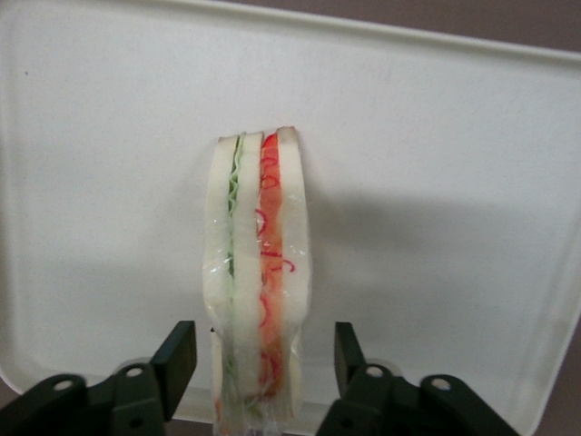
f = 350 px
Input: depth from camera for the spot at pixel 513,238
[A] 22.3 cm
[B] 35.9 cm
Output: A
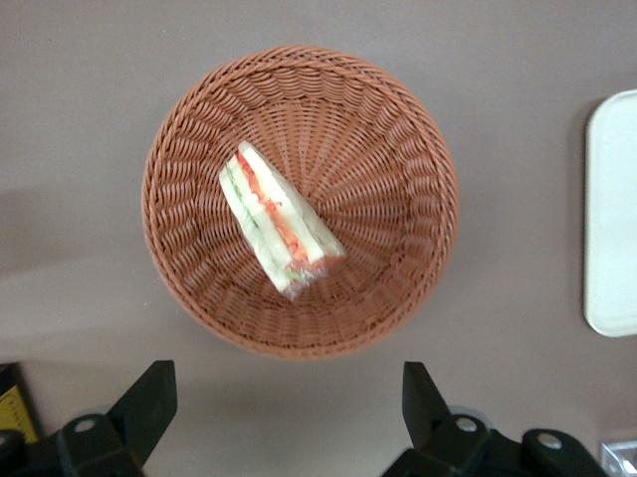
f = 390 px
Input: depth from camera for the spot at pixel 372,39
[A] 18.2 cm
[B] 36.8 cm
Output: B
